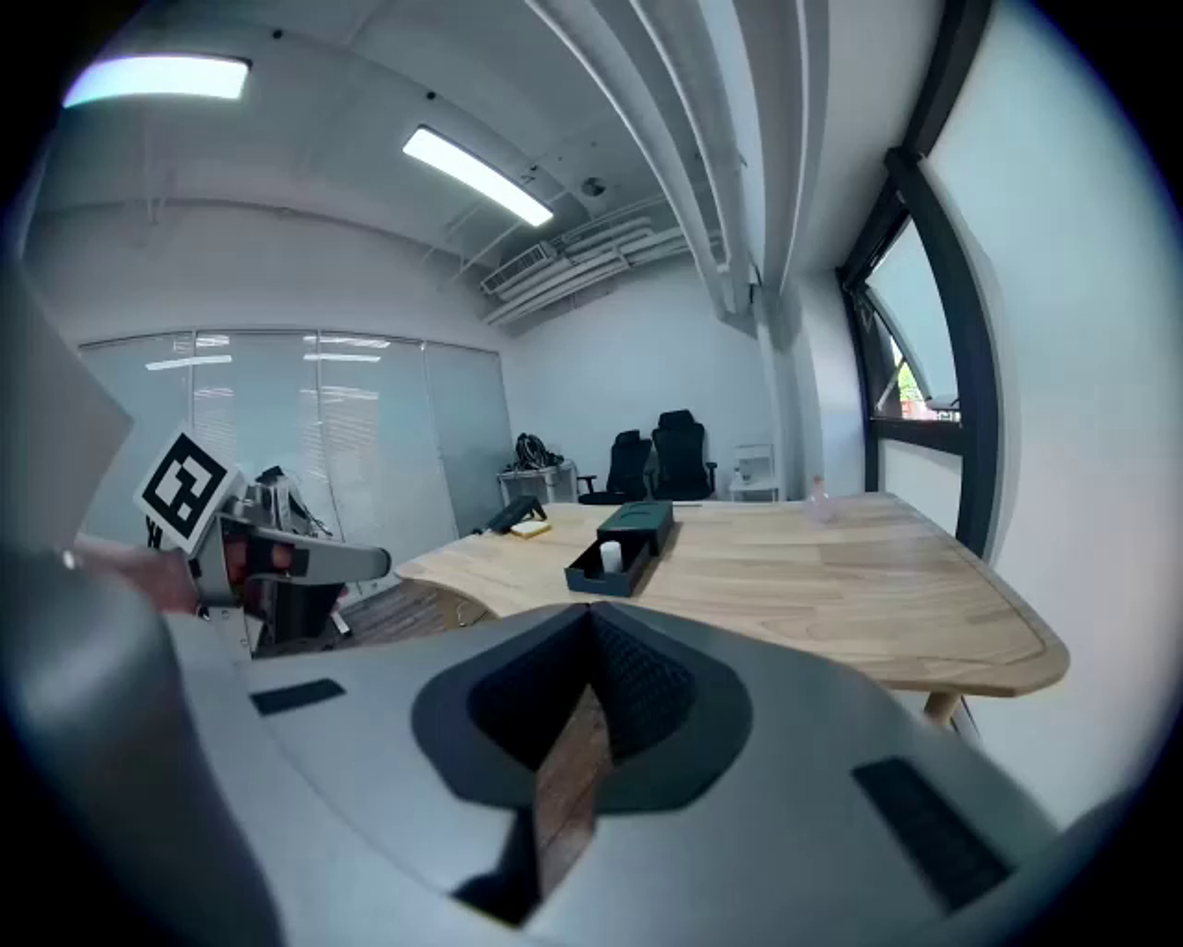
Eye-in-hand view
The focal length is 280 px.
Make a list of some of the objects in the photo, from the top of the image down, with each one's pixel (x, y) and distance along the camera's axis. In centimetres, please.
1. black office chair: [631, 454]; 286.5 cm
2. black office chair: [682, 476]; 267.7 cm
3. white chair: [753, 476]; 239.2 cm
4. white side table: [549, 478]; 305.3 cm
5. clear plastic bottle: [819, 509]; 60.0 cm
6. dark green box: [653, 520]; 66.7 cm
7. white cylinder: [610, 552]; 55.5 cm

